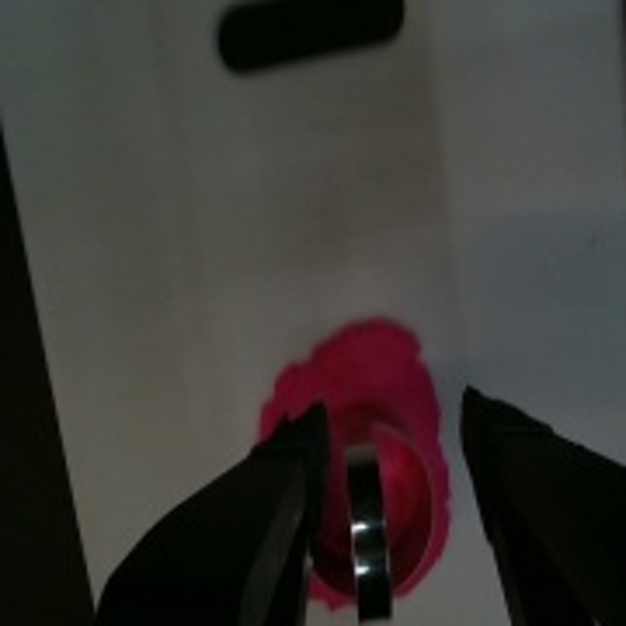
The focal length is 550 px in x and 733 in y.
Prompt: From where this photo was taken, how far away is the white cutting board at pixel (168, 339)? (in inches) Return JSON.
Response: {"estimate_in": 9.7}

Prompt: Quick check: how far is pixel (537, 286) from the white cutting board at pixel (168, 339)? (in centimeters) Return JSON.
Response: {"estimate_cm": 16.5}

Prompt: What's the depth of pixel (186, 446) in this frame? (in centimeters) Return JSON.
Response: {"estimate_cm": 24.7}

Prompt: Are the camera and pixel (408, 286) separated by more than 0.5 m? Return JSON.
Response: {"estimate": false}

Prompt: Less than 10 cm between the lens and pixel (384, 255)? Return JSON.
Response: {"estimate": false}

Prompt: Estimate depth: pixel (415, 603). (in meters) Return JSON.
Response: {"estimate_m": 0.250}

